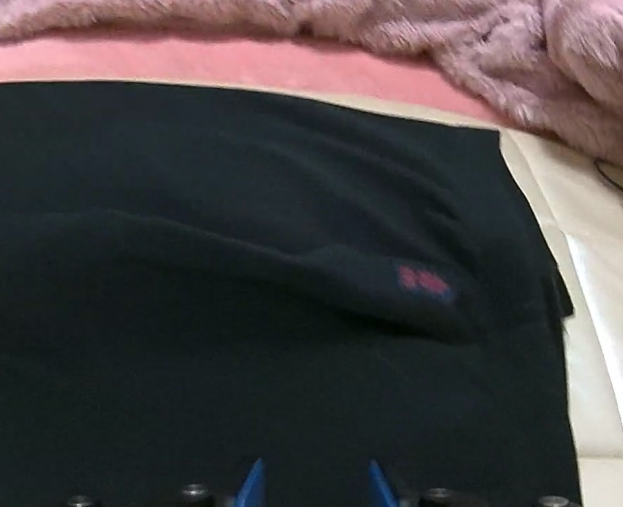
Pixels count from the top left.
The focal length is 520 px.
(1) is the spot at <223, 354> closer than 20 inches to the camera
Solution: Yes.
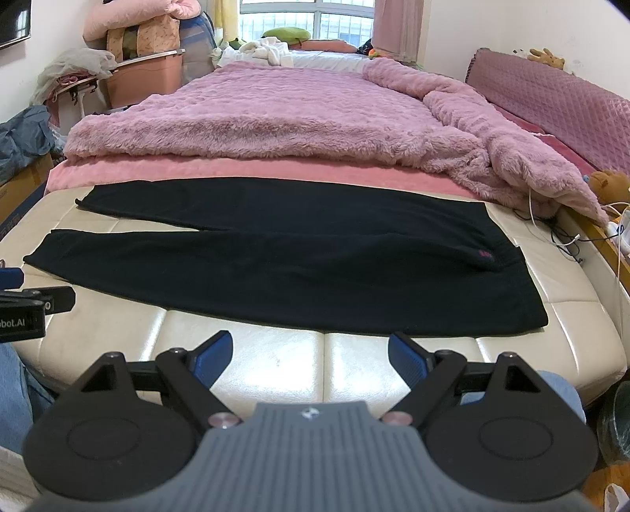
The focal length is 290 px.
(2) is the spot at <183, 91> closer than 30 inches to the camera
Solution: No.
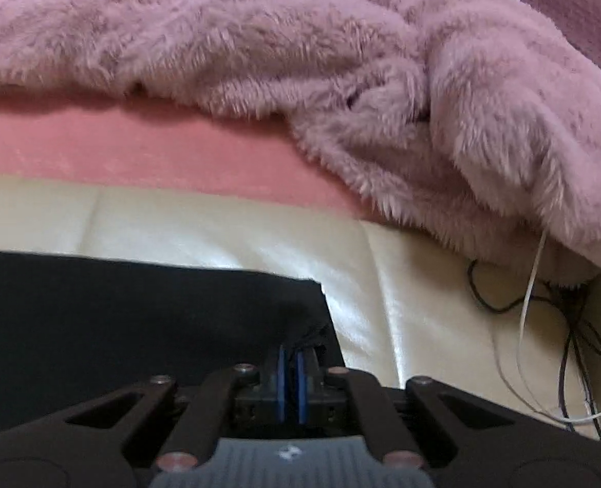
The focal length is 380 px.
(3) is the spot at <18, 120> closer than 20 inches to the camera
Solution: Yes.
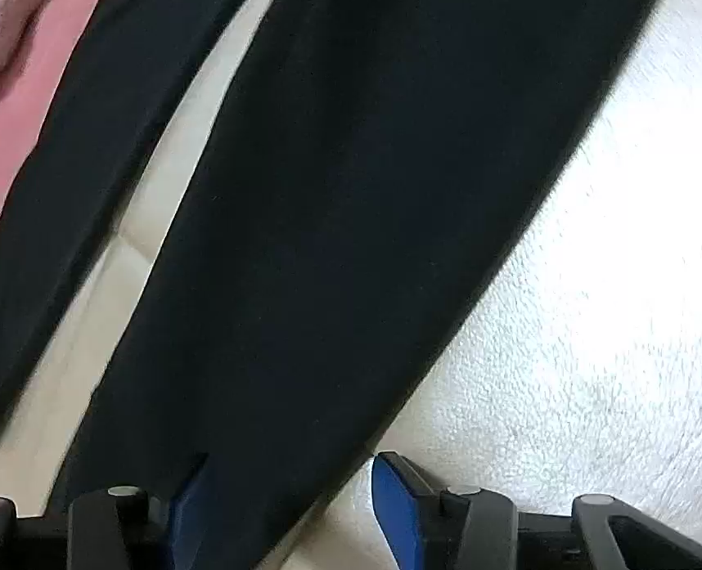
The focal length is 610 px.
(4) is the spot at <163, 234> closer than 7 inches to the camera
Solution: No.
